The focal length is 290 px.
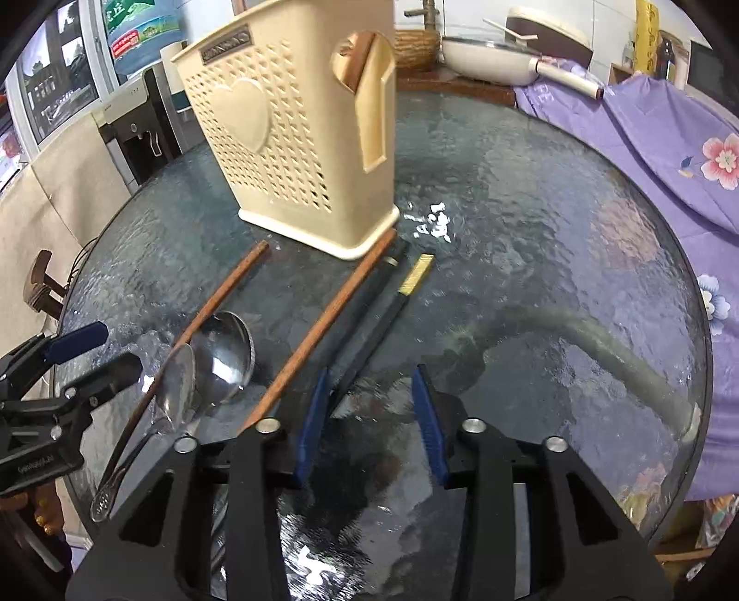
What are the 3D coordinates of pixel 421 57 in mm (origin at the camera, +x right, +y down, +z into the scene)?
(149, -684, 581)

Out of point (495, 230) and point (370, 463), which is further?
point (495, 230)

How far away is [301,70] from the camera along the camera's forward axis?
0.288 ft

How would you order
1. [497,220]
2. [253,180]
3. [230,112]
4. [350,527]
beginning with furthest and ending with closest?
1. [497,220]
2. [253,180]
3. [230,112]
4. [350,527]

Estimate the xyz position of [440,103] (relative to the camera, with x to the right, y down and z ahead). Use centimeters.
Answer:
(12.9, -34.9, 41.0)

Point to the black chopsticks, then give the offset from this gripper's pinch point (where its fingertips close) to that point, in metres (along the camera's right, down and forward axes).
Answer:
[384,323], offset (0.007, -0.023, 0.025)

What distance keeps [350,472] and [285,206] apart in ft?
0.54

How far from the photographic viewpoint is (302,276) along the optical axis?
0.18 metres

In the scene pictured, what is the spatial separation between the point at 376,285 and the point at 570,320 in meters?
0.12

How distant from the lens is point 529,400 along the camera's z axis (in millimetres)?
119

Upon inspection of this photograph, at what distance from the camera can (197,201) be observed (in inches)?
10.59

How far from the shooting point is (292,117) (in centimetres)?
11.4

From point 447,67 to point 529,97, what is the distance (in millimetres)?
336

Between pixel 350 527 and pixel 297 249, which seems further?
pixel 297 249

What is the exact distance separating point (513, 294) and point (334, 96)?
14.5 cm

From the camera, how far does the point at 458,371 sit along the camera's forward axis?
13.4 centimetres

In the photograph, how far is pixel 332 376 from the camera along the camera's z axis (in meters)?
0.14

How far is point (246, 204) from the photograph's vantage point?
0.697ft
